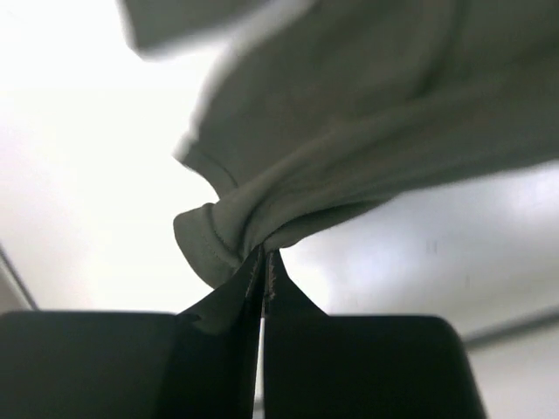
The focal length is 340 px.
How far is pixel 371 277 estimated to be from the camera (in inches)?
11.22

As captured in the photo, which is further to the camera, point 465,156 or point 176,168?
point 176,168

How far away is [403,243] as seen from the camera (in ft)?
0.899

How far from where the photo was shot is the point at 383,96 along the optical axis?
0.233m

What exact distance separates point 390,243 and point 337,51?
15.1 centimetres

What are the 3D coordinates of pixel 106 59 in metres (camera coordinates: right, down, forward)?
(-0.149, -0.132, 0.292)

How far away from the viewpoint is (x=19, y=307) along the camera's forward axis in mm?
380

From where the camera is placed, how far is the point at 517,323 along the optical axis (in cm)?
26.8

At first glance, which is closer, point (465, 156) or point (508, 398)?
point (465, 156)

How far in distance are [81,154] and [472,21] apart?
0.332m

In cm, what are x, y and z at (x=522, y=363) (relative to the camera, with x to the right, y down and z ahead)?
(19.2, 11.9, 26.8)

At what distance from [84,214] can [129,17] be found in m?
0.183

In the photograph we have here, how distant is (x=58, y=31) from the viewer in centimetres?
29.6

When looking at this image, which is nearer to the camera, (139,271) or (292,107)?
(292,107)

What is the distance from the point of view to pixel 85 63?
0.297 meters

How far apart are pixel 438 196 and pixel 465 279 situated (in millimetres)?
71

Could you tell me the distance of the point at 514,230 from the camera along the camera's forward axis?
0.837 ft

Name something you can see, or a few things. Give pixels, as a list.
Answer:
- shorts [214, 240]
